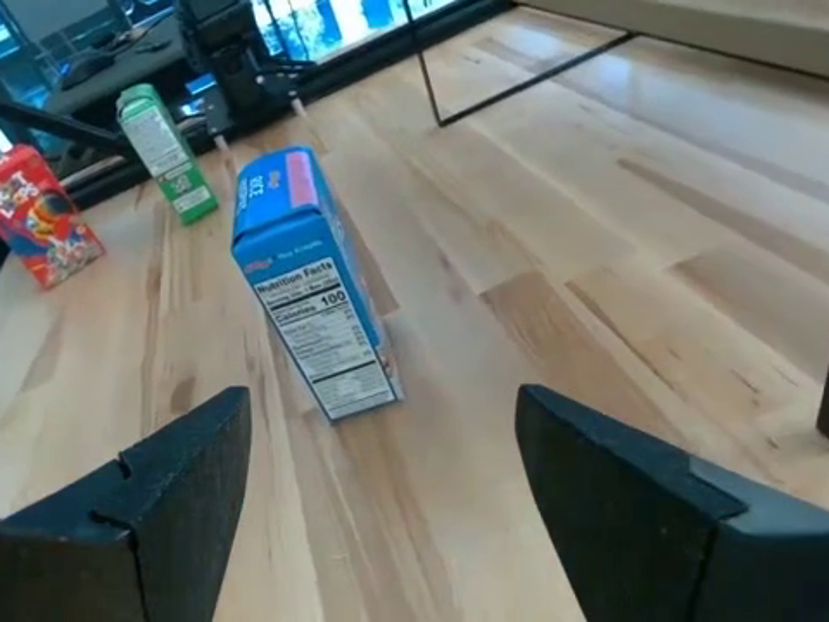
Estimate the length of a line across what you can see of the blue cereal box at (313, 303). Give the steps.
Actual span ~ 13.8 cm
Endpoints: (256, 160), (357, 412)
Span in pixels = sqrt((357 - 256)**2 + (412 - 160)**2) = 271 px
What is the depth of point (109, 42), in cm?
134.6
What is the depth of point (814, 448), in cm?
20.9
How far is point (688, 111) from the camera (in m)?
0.401
